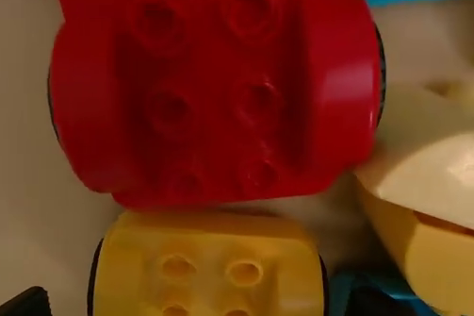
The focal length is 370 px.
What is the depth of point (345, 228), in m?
0.112
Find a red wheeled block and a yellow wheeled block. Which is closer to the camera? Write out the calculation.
Red wheeled block: at (212, 98), depth: about 6.7 cm
Yellow wheeled block: at (206, 287), depth: about 8.9 cm
Compare the depths: 6.7 < 8.9
Answer: red wheeled block
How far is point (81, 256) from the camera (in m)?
0.122
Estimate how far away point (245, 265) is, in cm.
8.8
